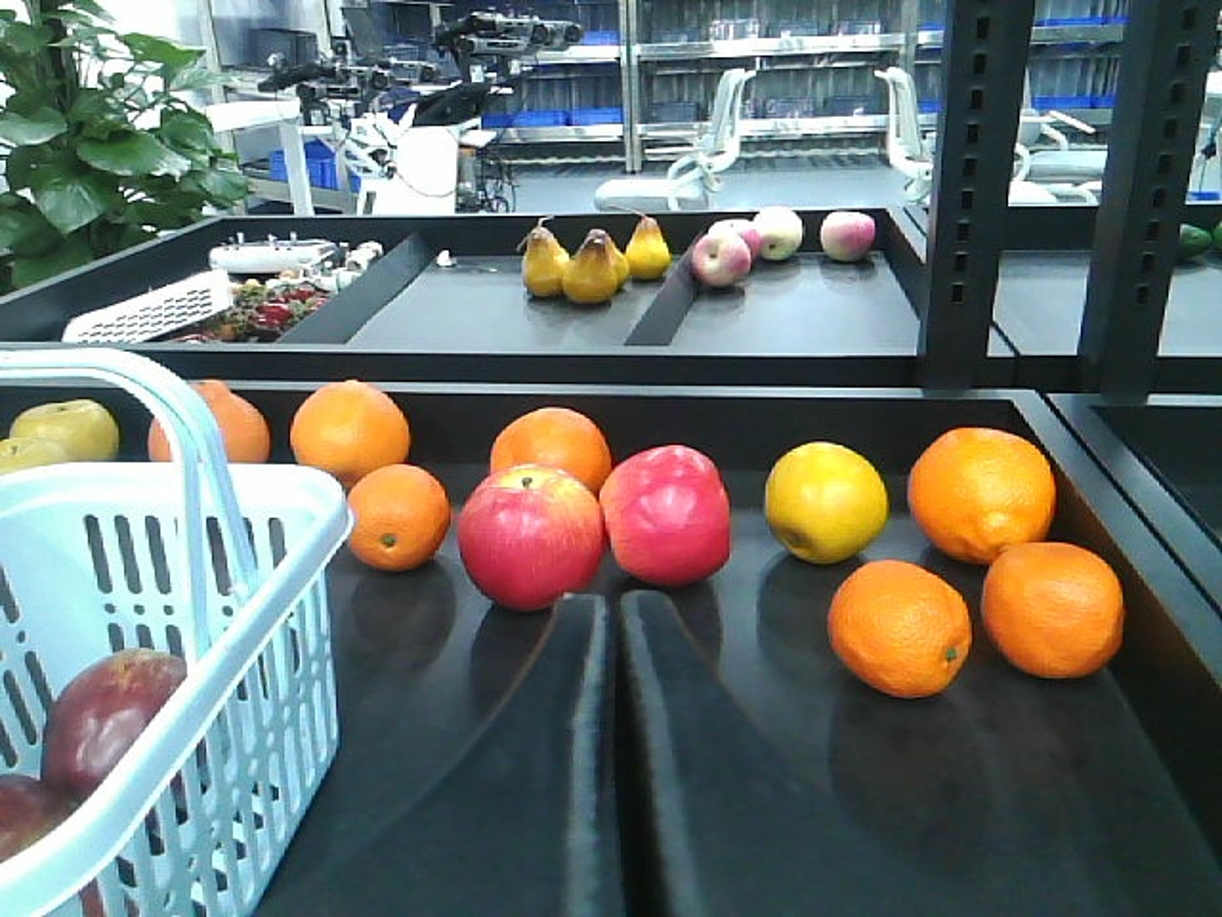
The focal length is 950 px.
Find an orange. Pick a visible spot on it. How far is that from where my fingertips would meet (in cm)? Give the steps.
Where the fingertips would meet: pixel (613, 667), depth ~ 12.0 cm
Orange: pixel (898, 619), depth ~ 49.7 cm
Ahead = object depth - fingertip depth = 49.7 - 12.0 = 37.7 cm
Right of the fingertips ~ 14.9 cm
Down from the fingertips ~ 6.9 cm
Total distance = sqrt(ahead**2 + right**2 + down**2) = sqrt(37.7**2 + 14.9**2 + 6.9**2) = 41.1 cm
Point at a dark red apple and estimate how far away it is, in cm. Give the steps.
Pixel: (663, 497)
Edges: (651, 449), (685, 584)
Apparent span = sqrt((685 - 651)**2 + (584 - 449)**2) = 139 px
Real span ~ 8.9 cm
Depth = focal length * real span / apparent span = 950 * 8.9 / 139 = 60.8 cm
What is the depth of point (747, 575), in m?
0.643
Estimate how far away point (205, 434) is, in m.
0.349
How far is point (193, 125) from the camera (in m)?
2.311
